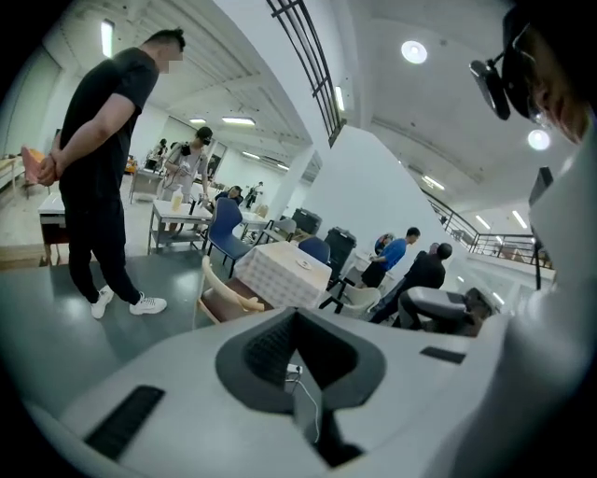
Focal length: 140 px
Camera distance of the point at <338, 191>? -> Approx. 322 cm.
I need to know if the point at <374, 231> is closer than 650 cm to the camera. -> Yes.
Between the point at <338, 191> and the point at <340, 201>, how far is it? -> Approx. 24 cm.
